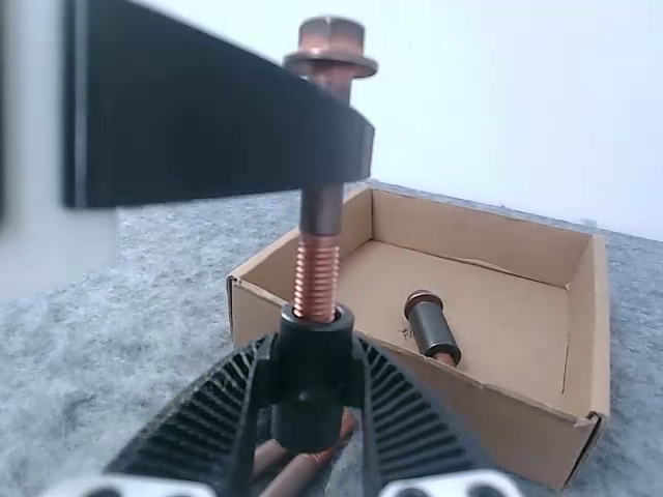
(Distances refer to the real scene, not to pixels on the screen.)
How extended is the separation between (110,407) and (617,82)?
396 mm

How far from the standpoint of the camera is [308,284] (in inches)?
4.49

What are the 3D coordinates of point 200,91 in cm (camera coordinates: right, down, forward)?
(-1.9, -2.1, 6.4)

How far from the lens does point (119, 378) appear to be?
0.666 feet

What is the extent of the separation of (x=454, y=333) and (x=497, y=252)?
8.6 cm

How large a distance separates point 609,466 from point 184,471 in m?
0.173

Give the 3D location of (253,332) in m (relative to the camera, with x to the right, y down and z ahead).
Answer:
(-0.043, 0.041, 0.229)

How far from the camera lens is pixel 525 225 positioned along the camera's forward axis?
29.9cm

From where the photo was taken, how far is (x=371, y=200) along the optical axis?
334 mm

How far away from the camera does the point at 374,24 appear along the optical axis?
0.416 metres

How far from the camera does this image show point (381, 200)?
1.090ft

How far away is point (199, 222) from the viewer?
13.64 inches

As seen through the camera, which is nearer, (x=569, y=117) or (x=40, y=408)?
(x=40, y=408)

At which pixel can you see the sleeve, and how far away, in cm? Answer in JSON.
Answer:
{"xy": [312, 386], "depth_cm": 11.3}

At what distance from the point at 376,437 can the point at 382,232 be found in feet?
0.855

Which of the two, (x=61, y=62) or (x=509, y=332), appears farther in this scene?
(x=509, y=332)

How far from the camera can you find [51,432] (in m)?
0.177

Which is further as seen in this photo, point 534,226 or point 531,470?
point 534,226
